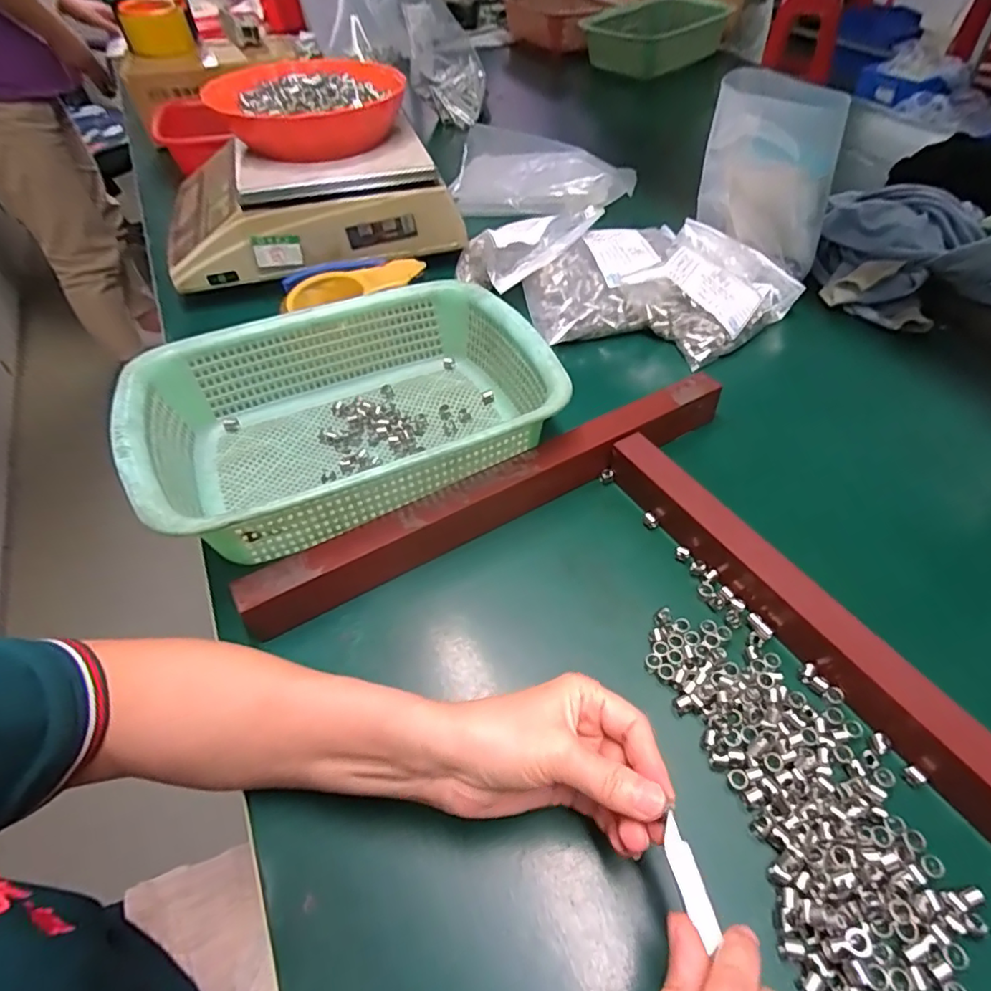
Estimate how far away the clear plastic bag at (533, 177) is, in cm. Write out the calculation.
Edges: (463, 155), (634, 192)
Physical size ~ 24.7 cm
Size in the image = sqrt((634 - 463)**2 + (192 - 155)**2) = 175 px
Focal length ~ 560 px
Depth = focal length * physical size / size in the image = 560 * 24.7 / 175 = 79.0 cm
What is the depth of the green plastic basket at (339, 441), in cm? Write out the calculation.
Edges: (120, 485), (547, 345)
Physical size ~ 34.0 cm
Size in the image = sqrt((547 - 120)**2 + (485 - 345)**2) = 449 px
Depth = focal length * physical size / size in the image = 560 * 34.0 / 449 = 42.4 cm
